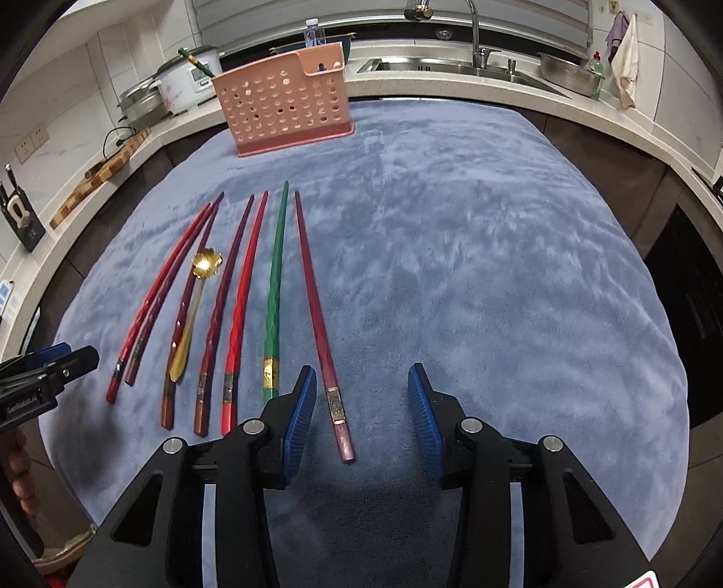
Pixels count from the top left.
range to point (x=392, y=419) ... 13.3 cm
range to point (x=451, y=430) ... 8.0 cm
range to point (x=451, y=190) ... 23.1 cm
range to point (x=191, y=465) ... 6.2 cm
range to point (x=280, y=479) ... 6.5 cm
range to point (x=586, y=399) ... 11.8 cm
